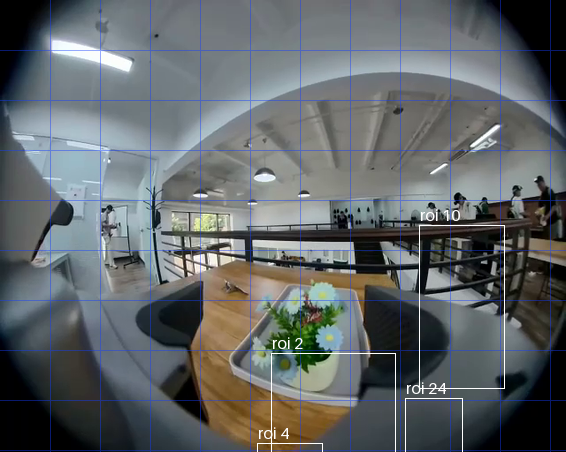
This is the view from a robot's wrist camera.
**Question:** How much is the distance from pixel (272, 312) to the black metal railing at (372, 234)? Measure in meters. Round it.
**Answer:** 0.78 m

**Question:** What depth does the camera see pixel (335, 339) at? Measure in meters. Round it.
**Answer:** 0.15 m

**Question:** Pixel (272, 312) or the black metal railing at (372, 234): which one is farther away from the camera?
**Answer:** the black metal railing at (372, 234)

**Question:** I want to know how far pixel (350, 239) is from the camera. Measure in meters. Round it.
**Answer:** 0.80 m

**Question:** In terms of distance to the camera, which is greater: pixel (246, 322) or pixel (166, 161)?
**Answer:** pixel (166, 161)

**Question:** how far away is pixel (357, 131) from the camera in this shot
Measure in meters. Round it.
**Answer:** 3.36 m

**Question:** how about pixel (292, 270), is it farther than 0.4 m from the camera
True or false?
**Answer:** true

